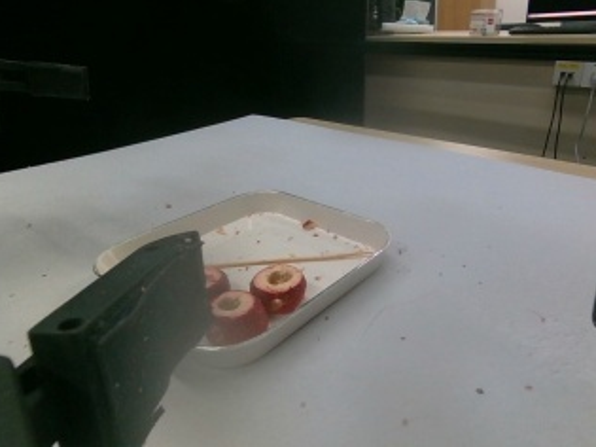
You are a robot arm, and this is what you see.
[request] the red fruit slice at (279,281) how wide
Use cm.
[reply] The red fruit slice at (279,281): about 3.0 cm.
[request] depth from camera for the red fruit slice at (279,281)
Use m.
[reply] About 0.230 m from the camera.
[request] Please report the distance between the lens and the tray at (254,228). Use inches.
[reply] 12.7 in or so.
